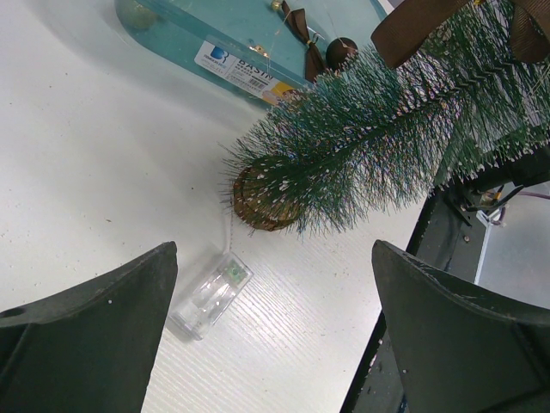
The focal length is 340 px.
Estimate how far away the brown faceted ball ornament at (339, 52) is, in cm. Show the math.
Actual size ≈ 4.5 cm
Edge pixels: (328, 65), (350, 40)
Size in pixels = √((350 - 328)² + (65 - 40)²) = 33 px
Distance = focal length · actual size / size in pixels = 340 · 4.5 / 33 = 46.4 cm
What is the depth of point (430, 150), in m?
0.221
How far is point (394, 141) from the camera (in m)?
0.227
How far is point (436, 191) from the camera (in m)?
0.545
